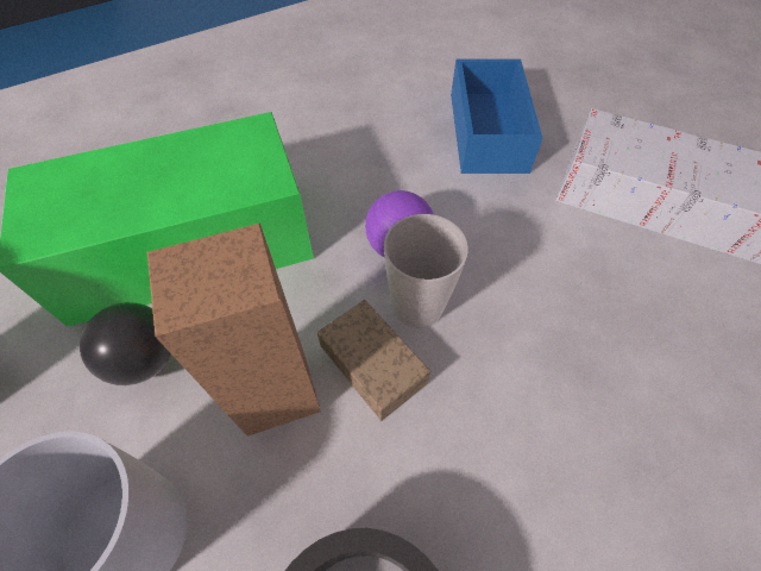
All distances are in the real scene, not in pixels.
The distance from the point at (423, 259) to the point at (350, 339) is 8.4 cm.
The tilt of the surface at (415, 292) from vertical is 4°.
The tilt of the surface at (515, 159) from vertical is 0°.
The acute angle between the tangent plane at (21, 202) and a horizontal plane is 0°.
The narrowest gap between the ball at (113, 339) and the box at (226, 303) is 4.2 cm.
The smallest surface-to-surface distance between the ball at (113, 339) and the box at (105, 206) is 2.0 cm.
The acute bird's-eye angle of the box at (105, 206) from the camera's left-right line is 19°.
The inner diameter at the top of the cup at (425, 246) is 5.2 cm.
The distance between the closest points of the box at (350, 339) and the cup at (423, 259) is 1.5 cm.
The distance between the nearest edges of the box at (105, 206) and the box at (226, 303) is 8.4 cm.
